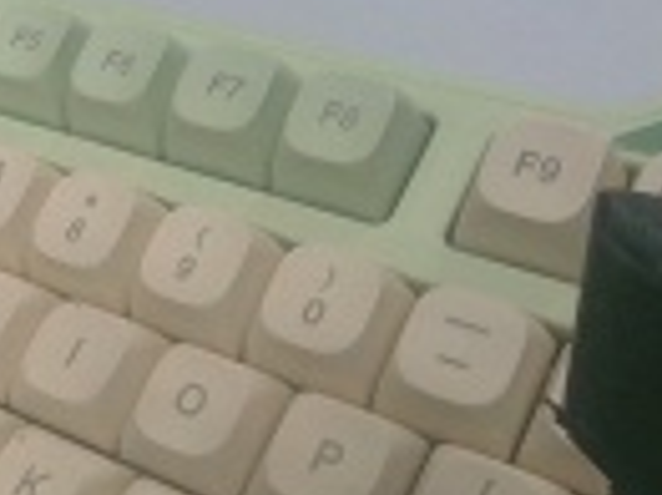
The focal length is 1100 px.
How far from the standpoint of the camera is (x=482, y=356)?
0.451 feet

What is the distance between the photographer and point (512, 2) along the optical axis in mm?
225

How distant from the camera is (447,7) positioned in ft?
0.74

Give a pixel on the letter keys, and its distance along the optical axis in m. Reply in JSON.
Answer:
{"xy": [184, 401], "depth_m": 0.142}

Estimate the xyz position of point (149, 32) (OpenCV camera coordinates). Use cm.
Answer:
(-2.9, -3.4, 17.2)

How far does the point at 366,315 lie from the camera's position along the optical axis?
0.14 metres

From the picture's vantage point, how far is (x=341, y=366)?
141 millimetres

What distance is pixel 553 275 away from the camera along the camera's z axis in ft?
0.49

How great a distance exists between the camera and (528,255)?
14.9 centimetres

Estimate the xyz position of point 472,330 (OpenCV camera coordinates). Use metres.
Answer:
(0.017, 0.010, 0.139)

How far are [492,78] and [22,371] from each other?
4.28 inches

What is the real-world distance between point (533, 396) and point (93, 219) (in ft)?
0.21

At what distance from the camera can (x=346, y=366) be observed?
5.56 inches
